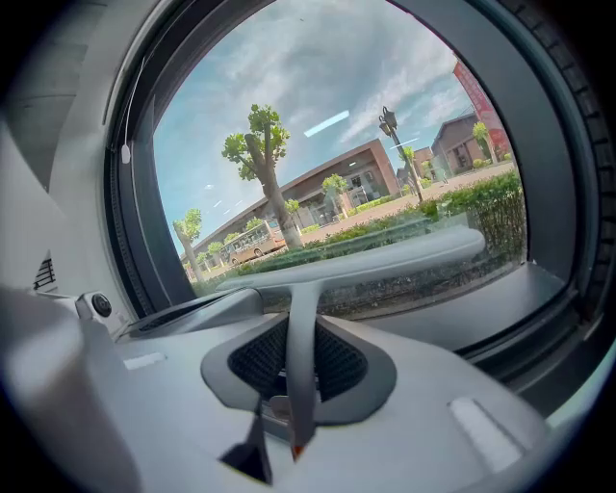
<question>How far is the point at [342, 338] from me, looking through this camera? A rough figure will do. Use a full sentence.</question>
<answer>The point at [342, 338] has a depth from the camera of 7 centimetres.</answer>
